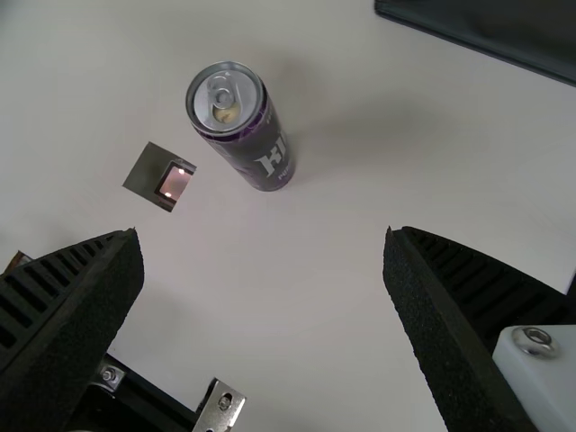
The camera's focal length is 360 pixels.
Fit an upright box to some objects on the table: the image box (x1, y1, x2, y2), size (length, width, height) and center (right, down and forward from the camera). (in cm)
purple beverage can: [185, 61, 295, 192], [5.8, 5.2, 15.3], [-2.9, -6.2, 30.6] cm

